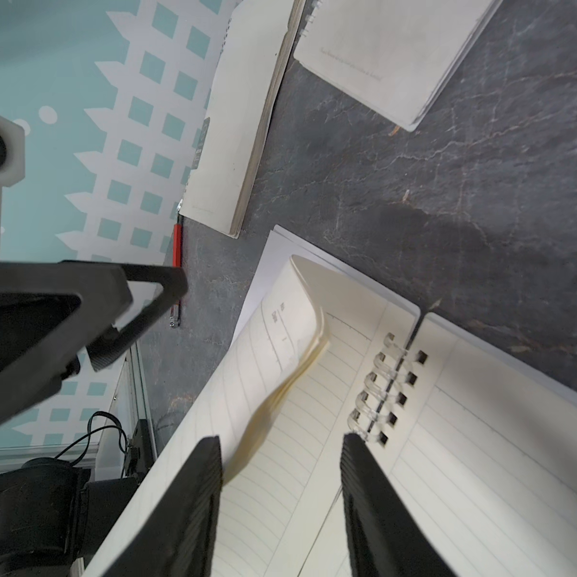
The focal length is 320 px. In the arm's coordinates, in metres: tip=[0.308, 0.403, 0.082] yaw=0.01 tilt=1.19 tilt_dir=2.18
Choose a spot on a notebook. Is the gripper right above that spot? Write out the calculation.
Notebook: at (388, 51)
Where the gripper would land: (420, 457)
Error right in the image ≈ 0.023 m (measured in the arm's xy plane; from this camera angle, the point appears left of the landing spot)
Error up in the image ≈ 0.199 m
Image right, in the arm's axes = (cos(yaw), sin(yaw)) = (cos(0.01), sin(0.01)) = (1.000, 0.010)
Image up, in the arm's axes = (-sin(yaw), cos(yaw)) = (-0.010, 1.000)
Move = error right × image right + error up × image up = 0.023 × (1.000, 0.010) + 0.199 × (-0.010, 1.000) = (0.021, 0.199) m
Target = tip + move = (0.308, 0.403) + (0.021, 0.199) = (0.329, 0.602) m
Distance to move = √(0.021² + 0.199²) = 0.200 m
Lined up (within 0.02 m)? 0.200 ≥ 0.02, so no
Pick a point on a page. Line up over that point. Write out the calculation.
Page: at (276, 501)
Where the gripper would land: (420, 457)
Error right in the image ≈ -0.096 m
Error up in the image ≈ -0.027 m
Image right, in the arm's axes = (cos(yaw), sin(yaw)) = (cos(0.01), sin(0.01)) = (1.000, 0.010)
Image up, in the arm's axes = (-sin(yaw), cos(yaw)) = (-0.010, 1.000)
Move = error right × image right + error up × image up = -0.096 × (1.000, 0.010) + (-0.027) × (-0.010, 1.000) = (-0.096, -0.028) m
Target = tip + move = (0.308, 0.403) + (-0.096, -0.028) = (0.212, 0.375) m
Distance to move = √((-0.096)² + (-0.028)²) = 0.100 m
Already lined up (within 0.02 m)? 0.100 ≥ 0.02, so no
